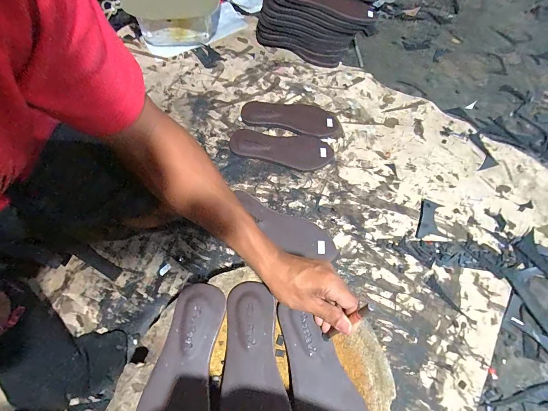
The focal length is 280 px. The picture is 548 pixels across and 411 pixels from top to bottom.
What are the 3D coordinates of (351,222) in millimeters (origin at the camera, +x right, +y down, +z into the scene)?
(157, 35, 571)

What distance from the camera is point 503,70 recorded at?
0.79 metres

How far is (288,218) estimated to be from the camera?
1.826ft

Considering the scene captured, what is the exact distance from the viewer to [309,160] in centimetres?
62.2

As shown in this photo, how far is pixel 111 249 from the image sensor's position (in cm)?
53.2

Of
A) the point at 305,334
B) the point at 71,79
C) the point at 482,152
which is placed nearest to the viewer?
the point at 71,79

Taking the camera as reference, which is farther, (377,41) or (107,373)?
(377,41)

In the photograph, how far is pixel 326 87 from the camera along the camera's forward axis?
0.73m

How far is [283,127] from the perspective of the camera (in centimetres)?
66.1

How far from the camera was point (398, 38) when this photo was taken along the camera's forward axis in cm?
84.5

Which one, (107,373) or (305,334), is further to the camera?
(107,373)

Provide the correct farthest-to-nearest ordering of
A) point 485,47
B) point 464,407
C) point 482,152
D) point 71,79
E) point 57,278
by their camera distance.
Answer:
point 485,47, point 482,152, point 57,278, point 464,407, point 71,79

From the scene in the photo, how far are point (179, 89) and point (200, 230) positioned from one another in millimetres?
398

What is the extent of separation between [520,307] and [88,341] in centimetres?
75.6

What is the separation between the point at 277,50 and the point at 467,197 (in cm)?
61.8

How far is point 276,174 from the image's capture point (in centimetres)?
61.4

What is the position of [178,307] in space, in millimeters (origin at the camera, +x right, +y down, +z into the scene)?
(-138, 147, 405)

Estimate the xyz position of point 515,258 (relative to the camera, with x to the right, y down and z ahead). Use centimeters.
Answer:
(47.0, 10.2, 55.5)

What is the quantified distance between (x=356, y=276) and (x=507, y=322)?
10.66 inches

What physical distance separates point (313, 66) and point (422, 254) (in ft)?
1.81

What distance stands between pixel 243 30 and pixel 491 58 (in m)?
0.71

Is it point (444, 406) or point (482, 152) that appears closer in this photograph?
point (444, 406)

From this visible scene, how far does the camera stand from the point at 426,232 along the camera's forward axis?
0.57 meters
